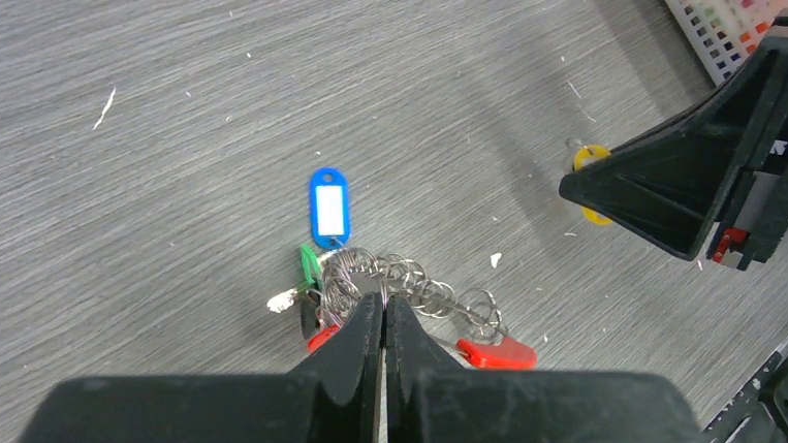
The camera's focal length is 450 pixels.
Q: Starting above the blue tag @ (329, 191), does the gripper need to move left in the image to reach the red tag @ (509, 355)?
A. no
B. yes
A: A. no
Q: Suppose a calibration error shifted a marker from the red tag @ (509, 355) to the blue tag @ (329, 191). In which direction is the shift, right or left?
A. left
B. right
A: A. left
